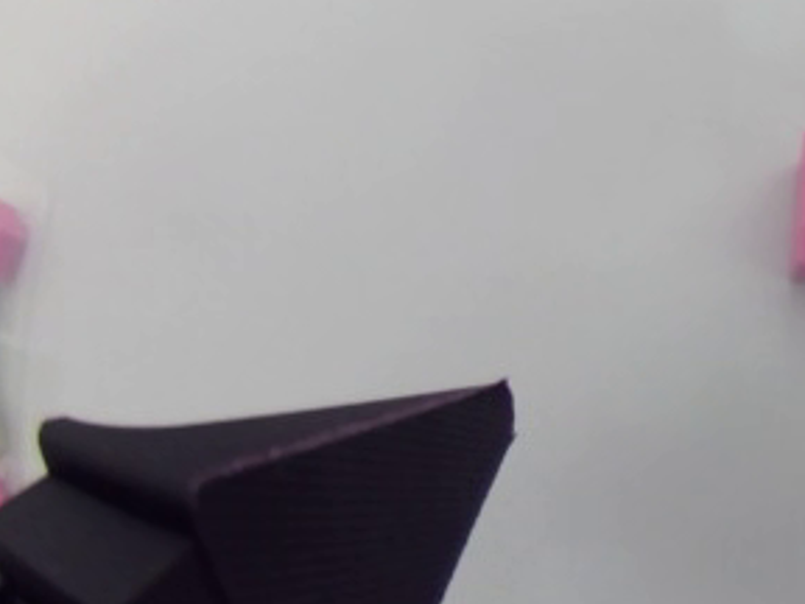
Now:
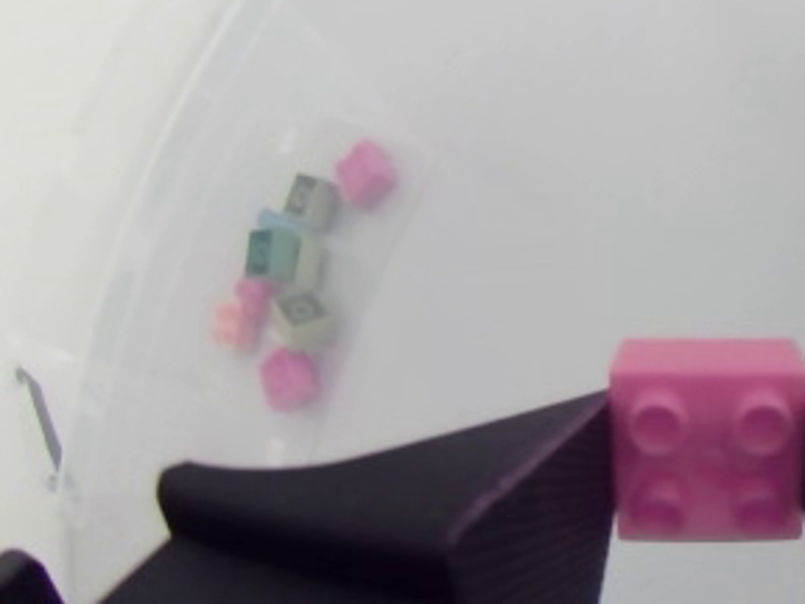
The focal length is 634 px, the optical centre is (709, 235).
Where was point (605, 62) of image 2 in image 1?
[204, 23]
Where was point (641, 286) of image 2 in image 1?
[249, 264]
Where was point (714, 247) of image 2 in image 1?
[316, 178]
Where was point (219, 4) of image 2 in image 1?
out of view
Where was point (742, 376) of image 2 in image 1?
moved
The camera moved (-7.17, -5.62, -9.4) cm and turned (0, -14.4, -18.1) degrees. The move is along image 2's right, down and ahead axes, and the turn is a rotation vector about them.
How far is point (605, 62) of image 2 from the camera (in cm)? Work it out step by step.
Match in image 1: (204, 23)
Lens distortion: too large to triangulate
Depth by eye ≈ 35.2 cm
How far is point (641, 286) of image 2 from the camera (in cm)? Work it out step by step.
Match in image 1: (249, 264)
Lens distortion: too large to triangulate
Depth by eye ≈ 30.2 cm
